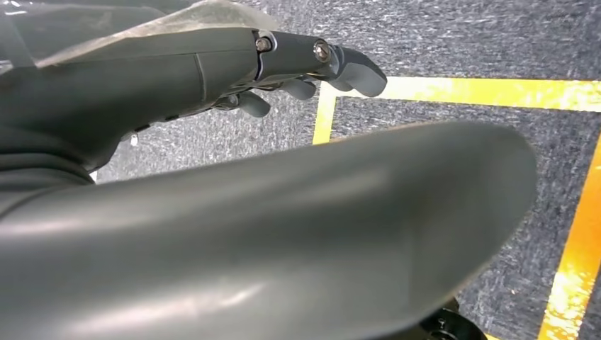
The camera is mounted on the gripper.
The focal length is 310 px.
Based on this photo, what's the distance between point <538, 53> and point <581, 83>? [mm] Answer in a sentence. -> The straight-line distance between point <538, 53> and point <581, 83> is 74 mm.
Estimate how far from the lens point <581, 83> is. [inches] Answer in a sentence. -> Point <581, 83> sits 17.7 in from the camera.
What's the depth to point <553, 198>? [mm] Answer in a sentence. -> The z-distance from the camera to point <553, 198> is 474 mm.
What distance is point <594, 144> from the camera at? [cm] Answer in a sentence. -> Point <594, 144> sits 44.5 cm from the camera.
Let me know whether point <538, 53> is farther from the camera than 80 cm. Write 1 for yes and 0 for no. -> 0
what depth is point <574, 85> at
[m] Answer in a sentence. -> The z-distance from the camera to point <574, 85> is 0.454 m.
